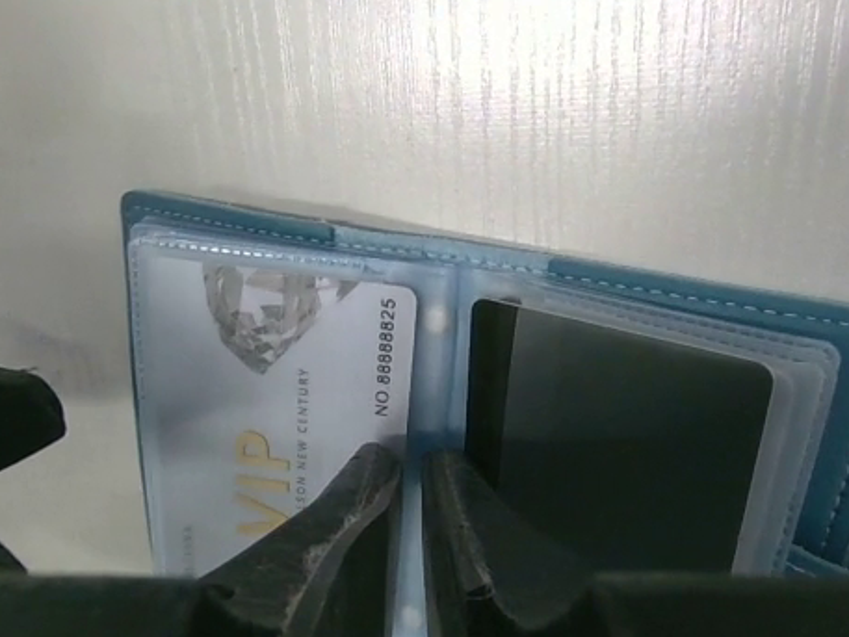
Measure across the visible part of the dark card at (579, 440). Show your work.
Real size: about 5.1 cm
Opposite edges: (469, 414), (751, 482)
Size in the image = sqrt((751 - 469)^2 + (482 - 414)^2) = 290 px
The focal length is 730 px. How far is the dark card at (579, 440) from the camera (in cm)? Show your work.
Depth = focal length * real size / size in the image = 730 * 5.1 / 290 = 12.8 cm
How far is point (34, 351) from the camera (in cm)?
19.9
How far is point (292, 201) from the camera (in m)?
0.151
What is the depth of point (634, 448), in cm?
12.4
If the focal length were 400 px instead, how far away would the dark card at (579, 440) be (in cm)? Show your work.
Depth = focal length * real size / size in the image = 400 * 5.1 / 290 = 7.0 cm
